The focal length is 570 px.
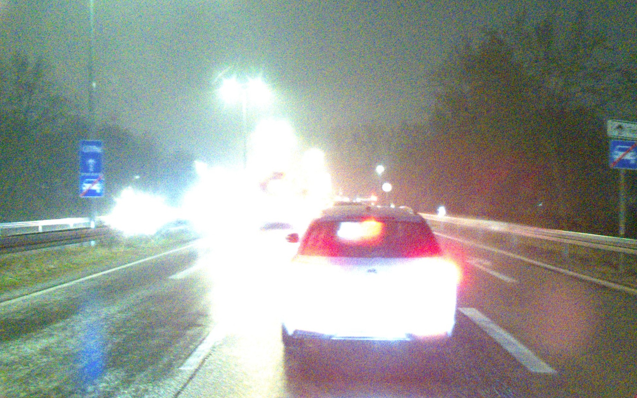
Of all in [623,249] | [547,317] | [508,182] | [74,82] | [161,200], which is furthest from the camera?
[161,200]

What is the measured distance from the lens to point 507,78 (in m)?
24.4

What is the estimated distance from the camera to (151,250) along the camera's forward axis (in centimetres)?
1746

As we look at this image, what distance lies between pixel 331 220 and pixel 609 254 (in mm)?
11025

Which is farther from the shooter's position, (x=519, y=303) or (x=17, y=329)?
(x=519, y=303)

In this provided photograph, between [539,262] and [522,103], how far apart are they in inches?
491

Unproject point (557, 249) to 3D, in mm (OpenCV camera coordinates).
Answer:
(7306, 1477, 17259)

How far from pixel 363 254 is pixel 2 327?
4.64m

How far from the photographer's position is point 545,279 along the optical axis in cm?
1130

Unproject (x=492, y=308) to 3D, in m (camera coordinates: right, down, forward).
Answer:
(2.52, 1.51, 8.17)

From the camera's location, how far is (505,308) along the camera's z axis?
820cm

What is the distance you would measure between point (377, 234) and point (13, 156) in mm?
34696

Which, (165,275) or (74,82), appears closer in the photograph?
(165,275)

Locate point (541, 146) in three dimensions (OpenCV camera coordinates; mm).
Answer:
(10368, -2302, 26173)

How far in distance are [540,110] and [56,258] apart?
764 inches

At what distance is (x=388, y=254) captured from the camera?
514 cm

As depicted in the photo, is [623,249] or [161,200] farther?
[161,200]

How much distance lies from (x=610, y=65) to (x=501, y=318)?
21687 mm

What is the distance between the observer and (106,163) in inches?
624

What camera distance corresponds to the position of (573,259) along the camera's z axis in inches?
553

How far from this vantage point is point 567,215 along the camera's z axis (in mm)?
26073

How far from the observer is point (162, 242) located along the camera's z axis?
66.0 feet

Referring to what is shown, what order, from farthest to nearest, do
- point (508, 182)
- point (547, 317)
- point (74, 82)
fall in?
1. point (508, 182)
2. point (74, 82)
3. point (547, 317)
